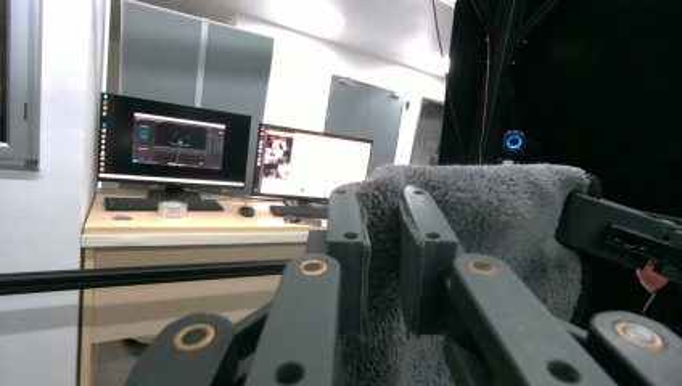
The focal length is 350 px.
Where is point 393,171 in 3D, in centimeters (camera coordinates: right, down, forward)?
(1.7, -0.7, 11.4)

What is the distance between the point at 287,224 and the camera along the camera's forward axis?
1.455m

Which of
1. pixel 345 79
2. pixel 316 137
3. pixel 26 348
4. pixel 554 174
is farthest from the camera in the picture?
pixel 345 79

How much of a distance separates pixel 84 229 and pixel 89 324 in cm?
33.0

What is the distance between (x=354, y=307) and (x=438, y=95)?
19.180 feet

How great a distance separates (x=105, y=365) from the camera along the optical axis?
1481 millimetres

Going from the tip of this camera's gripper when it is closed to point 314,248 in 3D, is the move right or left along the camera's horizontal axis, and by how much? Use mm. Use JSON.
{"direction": "left", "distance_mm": 17}

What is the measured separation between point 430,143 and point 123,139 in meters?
4.752

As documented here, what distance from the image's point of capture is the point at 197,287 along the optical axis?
1.316 meters

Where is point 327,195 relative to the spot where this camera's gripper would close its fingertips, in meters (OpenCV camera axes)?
(-0.077, 0.010, 1.748)

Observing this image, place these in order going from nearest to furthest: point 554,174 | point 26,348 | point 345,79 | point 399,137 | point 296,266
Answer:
1. point 296,266
2. point 554,174
3. point 26,348
4. point 345,79
5. point 399,137

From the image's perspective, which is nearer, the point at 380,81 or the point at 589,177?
the point at 589,177

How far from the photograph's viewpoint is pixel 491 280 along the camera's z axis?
66mm

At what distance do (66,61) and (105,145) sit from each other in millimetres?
482

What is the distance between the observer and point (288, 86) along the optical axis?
4237 mm

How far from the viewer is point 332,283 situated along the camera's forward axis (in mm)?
67

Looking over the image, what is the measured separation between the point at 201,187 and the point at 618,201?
5.379 ft

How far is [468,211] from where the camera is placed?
12.4cm

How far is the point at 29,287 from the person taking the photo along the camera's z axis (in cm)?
77.3

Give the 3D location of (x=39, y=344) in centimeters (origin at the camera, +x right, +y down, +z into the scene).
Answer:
(-91.9, 46.7, 105.8)

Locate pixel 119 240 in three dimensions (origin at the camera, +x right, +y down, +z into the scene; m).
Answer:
(-0.704, 0.154, 1.107)

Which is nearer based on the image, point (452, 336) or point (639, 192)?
point (452, 336)

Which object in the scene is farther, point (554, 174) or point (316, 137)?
point (316, 137)

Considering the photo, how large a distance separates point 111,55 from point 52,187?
0.860m

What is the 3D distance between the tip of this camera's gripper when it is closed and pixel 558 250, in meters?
0.101

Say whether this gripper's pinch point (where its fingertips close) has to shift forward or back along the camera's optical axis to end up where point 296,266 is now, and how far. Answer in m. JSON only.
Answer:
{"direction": "back", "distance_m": 0.040}

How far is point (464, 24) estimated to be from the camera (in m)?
1.375
